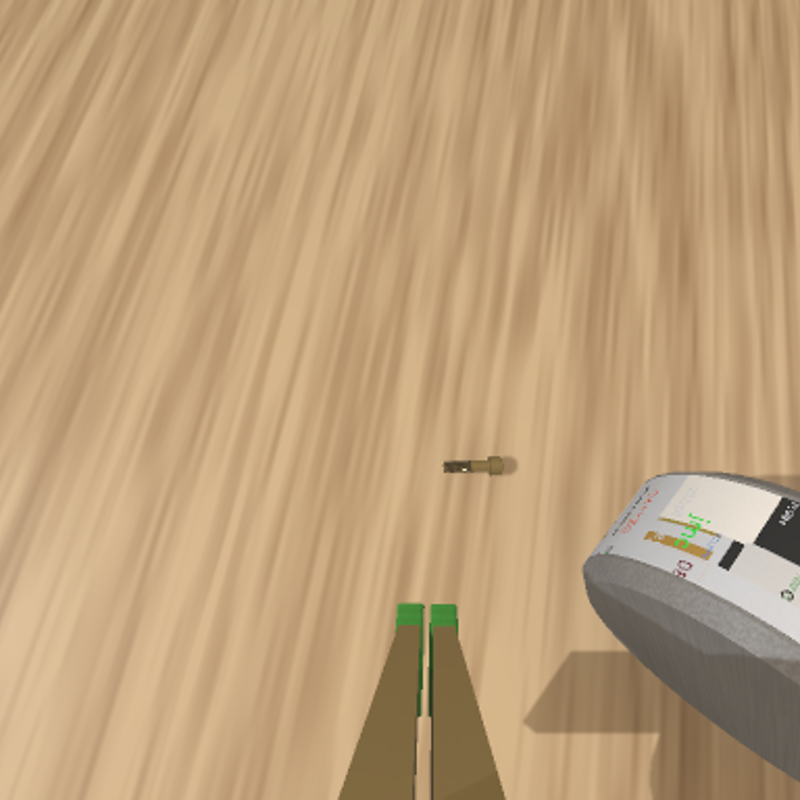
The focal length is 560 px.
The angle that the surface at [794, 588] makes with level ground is 32°.
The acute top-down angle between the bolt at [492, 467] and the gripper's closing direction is 4°.
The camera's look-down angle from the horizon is 72°.
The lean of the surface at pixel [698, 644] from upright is 0°.
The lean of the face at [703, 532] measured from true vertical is 36°.
